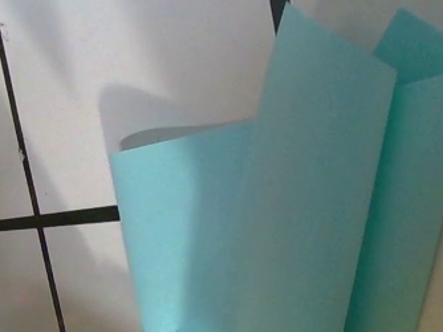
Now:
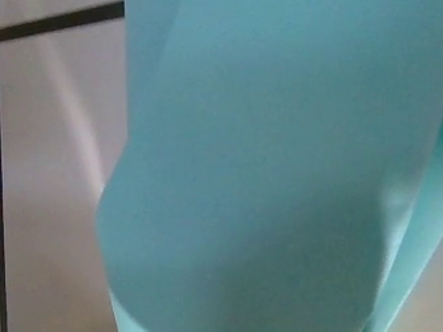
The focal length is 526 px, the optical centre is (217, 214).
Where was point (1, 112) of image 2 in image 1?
[57, 286]
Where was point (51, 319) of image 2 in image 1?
out of view
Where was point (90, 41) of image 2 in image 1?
[119, 235]
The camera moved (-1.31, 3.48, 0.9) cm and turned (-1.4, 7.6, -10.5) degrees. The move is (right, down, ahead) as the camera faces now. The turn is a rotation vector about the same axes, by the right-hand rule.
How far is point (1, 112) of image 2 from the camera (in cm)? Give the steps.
Match in image 1: (57, 286)
Lens distortion: small
Corrected for the turn = (57, 286) rotated by (1.4, -7.6, 10.5) degrees = (-32, 238)
Disparity in y = 238 - 112 = 126 px
Pixels from centre = 238 - 214 = 24 px
Depth = (focal length · move down - pixels from centre · move ahead) / disparity = (526 · 3.48 - 24 · 0.9) / 126 = (1830.48 - 21.6) / 126 = 1808.88 / 126 = 14.4 cm
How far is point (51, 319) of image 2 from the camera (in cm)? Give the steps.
Match in image 1: out of view, so can't triangulate
Estimated depth ≈ 13.7 cm
